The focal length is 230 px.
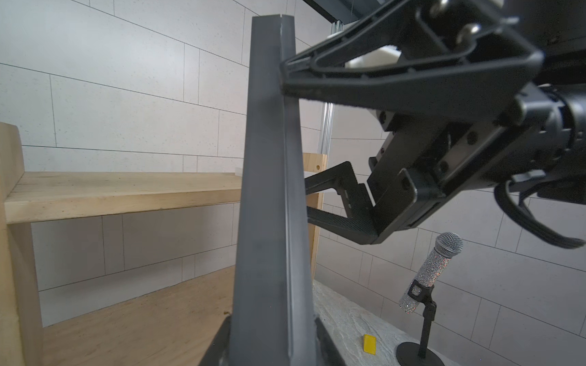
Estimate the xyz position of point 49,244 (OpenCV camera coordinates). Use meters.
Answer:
(-0.468, 0.109, 0.398)

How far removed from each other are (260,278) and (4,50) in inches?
21.91

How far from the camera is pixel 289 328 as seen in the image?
3.06 inches

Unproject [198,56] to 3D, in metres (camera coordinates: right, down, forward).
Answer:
(-0.231, -0.285, 0.553)

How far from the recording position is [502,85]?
0.084 m

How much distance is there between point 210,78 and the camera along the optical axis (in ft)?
1.909

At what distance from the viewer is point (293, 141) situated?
117 mm

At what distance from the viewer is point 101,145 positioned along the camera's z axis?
43.8 cm

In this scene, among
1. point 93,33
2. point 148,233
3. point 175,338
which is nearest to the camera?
point 175,338

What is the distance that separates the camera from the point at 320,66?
3.95 inches

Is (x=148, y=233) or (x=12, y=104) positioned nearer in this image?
(x=12, y=104)

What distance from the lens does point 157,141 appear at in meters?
0.513

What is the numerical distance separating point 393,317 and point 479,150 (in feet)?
2.759

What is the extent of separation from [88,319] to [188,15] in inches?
23.38

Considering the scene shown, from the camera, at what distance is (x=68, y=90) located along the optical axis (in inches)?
15.50

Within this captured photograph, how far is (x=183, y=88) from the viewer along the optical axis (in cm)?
53.9

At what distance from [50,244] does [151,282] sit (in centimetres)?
22.4

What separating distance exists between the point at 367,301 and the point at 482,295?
13.14 inches

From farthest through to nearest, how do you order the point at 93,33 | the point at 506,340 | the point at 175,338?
the point at 506,340, the point at 93,33, the point at 175,338

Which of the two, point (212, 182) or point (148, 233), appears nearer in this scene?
point (212, 182)

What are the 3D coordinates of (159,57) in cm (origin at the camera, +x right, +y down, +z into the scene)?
(-29.4, -25.6, 49.3)

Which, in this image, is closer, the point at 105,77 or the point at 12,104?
the point at 12,104

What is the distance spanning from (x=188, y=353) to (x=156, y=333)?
0.064 metres
